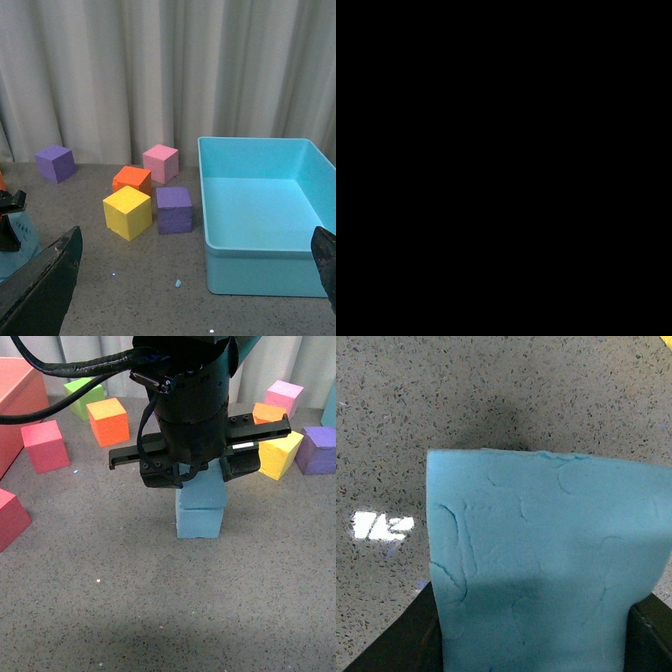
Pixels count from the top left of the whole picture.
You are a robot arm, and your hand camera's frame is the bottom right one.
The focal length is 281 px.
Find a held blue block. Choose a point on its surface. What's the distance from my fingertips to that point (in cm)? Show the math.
Where the fingertips would meet: at (526, 567), depth: about 10.2 cm
Held blue block: at (558, 546), depth: about 6.6 cm
Forward = object depth - fingertip depth = 6.6 - 10.2 = -3.6 cm
Right of the fingertips: about 0.5 cm
Down from the fingertips: about -1.2 cm
Total distance = sqrt(forward^2 + right^2 + down^2) = sqrt((-3.6)^2 + 0.5^2 + (-1.2)^2) = 3.8 cm
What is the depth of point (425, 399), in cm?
16.5
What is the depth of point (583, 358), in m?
0.181
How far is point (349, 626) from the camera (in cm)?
17.7
